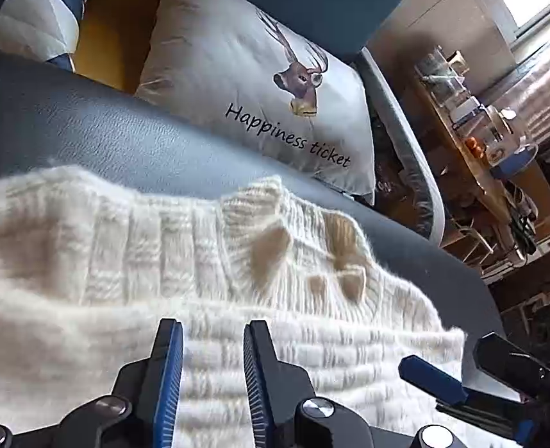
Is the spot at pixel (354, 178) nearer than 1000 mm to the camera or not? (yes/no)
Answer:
Yes.
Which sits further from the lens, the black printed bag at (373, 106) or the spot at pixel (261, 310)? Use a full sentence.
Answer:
No black printed bag in view, so I can't say.
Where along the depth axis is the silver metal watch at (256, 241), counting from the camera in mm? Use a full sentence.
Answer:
I don't see the silver metal watch anywhere in the frame.
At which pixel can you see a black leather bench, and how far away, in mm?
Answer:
(83, 123), 209 mm
